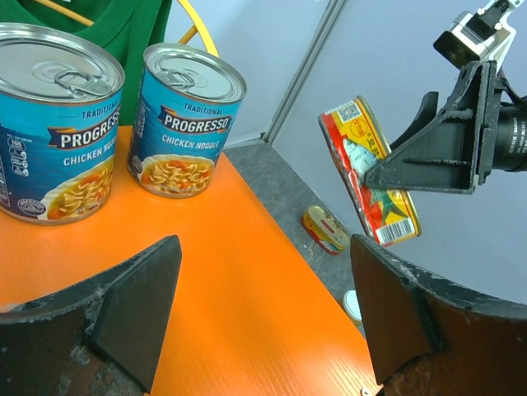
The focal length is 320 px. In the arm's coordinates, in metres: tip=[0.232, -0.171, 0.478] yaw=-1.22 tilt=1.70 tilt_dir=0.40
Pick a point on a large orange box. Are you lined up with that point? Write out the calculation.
Large orange box: at (247, 305)
Going straight down, the gripper lands at: (199, 342)
Error right in the image ≈ 0.034 m
Error up in the image ≈ 0.035 m
Image right, in the arm's axes = (cos(yaw), sin(yaw)) = (cos(-1.22), sin(-1.22)) = (0.344, -0.939)
Image up, in the arm's axes = (-sin(yaw), cos(yaw)) = (0.939, 0.344)
Move = error right × image right + error up × image up = 0.034 × (0.344, -0.939) + 0.035 × (0.939, 0.344) = (0.045, -0.020) m
Target = tip + move = (0.232, -0.171) + (0.045, -0.020) = (0.277, -0.191) m
Length of the move = √(0.045² + (-0.020)²) = 0.049 m
Lined up (within 0.02 m)? 0.049 ≥ 0.02, so no
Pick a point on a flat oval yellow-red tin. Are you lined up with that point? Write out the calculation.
Flat oval yellow-red tin: at (355, 152)
Going straight down, the gripper lands at: (199, 342)
Error right in the image ≈ 0.092 m
Error up in the image ≈ 0.139 m
Image right, in the arm's axes = (cos(yaw), sin(yaw)) = (cos(-1.22), sin(-1.22)) = (0.344, -0.939)
Image up, in the arm's axes = (-sin(yaw), cos(yaw)) = (0.939, 0.344)
Move = error right × image right + error up × image up = 0.092 × (0.344, -0.939) + 0.139 × (0.939, 0.344) = (0.162, -0.039) m
Target = tip + move = (0.232, -0.171) + (0.162, -0.039) = (0.394, -0.210) m
Length of the move = √(0.162² + (-0.039)²) = 0.167 m
Lined up (within 0.02 m)? 0.167 ≥ 0.02, so no
